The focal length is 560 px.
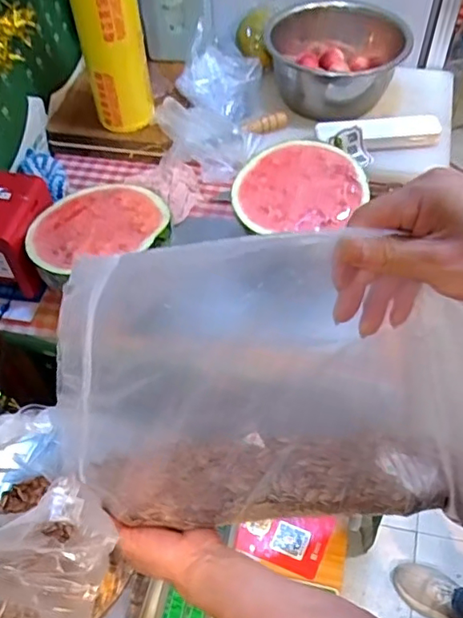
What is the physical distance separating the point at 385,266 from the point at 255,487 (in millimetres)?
262

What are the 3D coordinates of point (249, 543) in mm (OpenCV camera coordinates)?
(25, 328, 724)

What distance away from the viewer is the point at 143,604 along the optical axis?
58.2 cm

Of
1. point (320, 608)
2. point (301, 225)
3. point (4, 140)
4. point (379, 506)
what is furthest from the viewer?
point (4, 140)

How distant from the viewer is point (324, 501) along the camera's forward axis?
53.0cm

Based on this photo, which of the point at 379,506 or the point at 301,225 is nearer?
the point at 379,506

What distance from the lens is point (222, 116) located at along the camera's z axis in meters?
1.015

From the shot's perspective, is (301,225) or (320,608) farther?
(301,225)

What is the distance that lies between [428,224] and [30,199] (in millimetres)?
593

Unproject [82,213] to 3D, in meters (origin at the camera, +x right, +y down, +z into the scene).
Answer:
(-0.199, -0.117, 0.781)

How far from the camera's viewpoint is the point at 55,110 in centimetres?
107.9

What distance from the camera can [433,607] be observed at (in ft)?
3.882

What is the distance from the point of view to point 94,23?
921mm

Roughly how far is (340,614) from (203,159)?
2.425ft

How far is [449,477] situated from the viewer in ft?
1.986

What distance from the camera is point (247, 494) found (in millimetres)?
508

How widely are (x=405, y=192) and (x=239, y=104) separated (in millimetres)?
773

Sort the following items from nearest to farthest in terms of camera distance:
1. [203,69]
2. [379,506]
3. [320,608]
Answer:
[320,608] < [379,506] < [203,69]

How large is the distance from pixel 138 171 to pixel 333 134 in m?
0.330

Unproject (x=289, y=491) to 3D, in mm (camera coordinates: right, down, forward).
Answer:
(57, 182, 523)

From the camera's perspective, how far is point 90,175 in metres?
1.019

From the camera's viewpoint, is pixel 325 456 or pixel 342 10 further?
pixel 342 10

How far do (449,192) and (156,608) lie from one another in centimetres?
52.0
